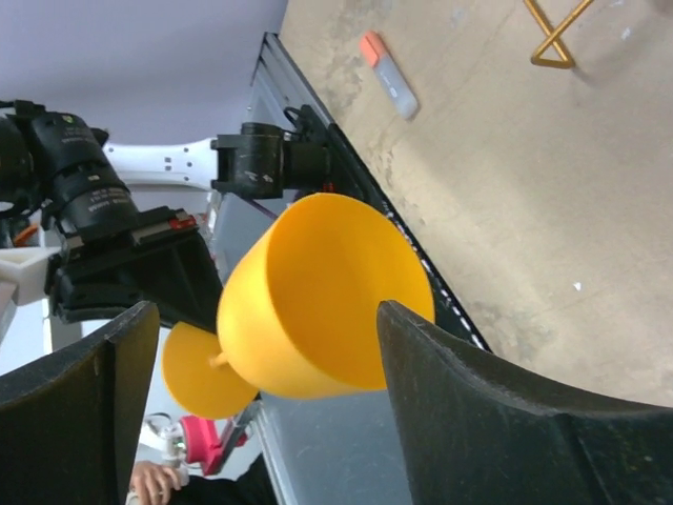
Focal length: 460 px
range to the marker:
48.5 cm
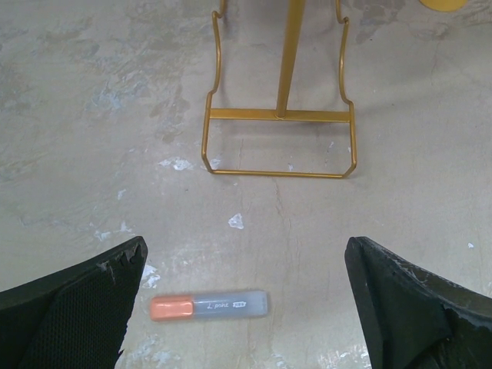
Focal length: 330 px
range to the marker at pixel x=244, y=304:
32.8 cm
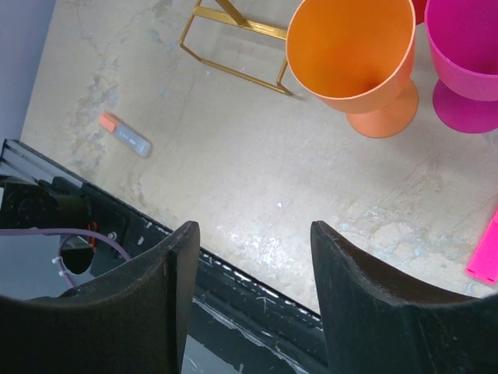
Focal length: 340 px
range to the orange cup at pixel x=352, y=35:
26.2 cm
